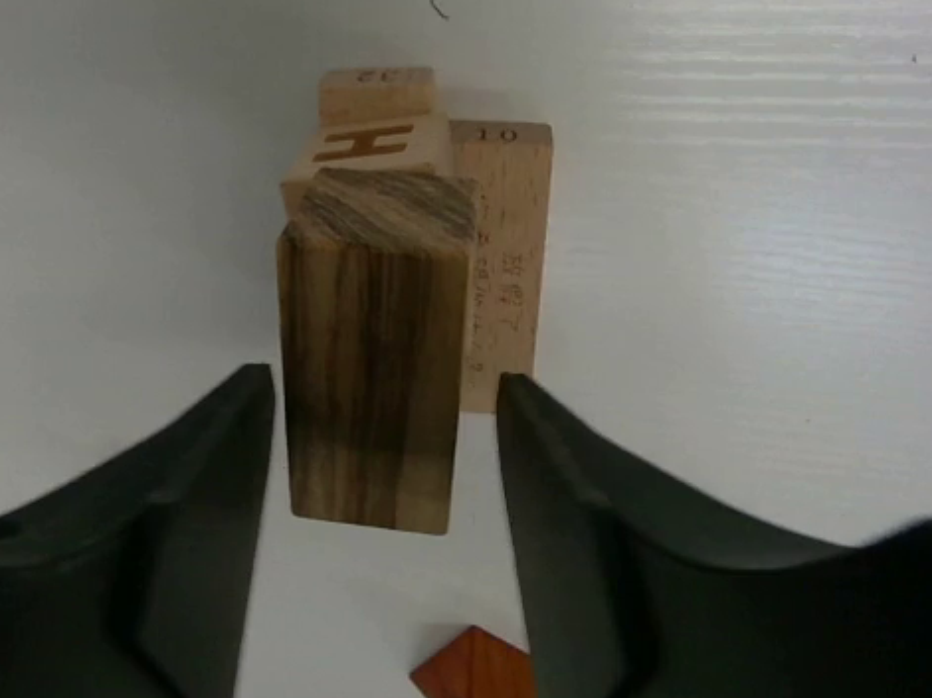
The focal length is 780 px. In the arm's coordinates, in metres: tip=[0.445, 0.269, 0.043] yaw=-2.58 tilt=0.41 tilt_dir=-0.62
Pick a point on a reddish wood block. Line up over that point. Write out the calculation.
Reddish wood block: at (479, 681)
Where the gripper would land: (379, 383)
Offset right in the image ≈ 0.025 m
Offset up in the image ≈ -0.148 m
Image right, in the arm's axes = (cos(yaw), sin(yaw)) = (cos(-2.58), sin(-2.58)) = (-0.846, -0.533)
Image up, in the arm's axes = (-sin(yaw), cos(yaw)) = (0.533, -0.846)
Move = offset right * image right + offset up * image up = 0.025 * (-0.846, -0.533) + (-0.148) * (0.533, -0.846) = (-0.100, 0.112) m
New position = tip + move = (0.445, 0.269) + (-0.100, 0.112) = (0.345, 0.381) m
Length of the move = sqrt((-0.100)^2 + 0.112^2) = 0.150 m
Lined up before moving (within 0.02 m)? 0.150 >= 0.02, so no
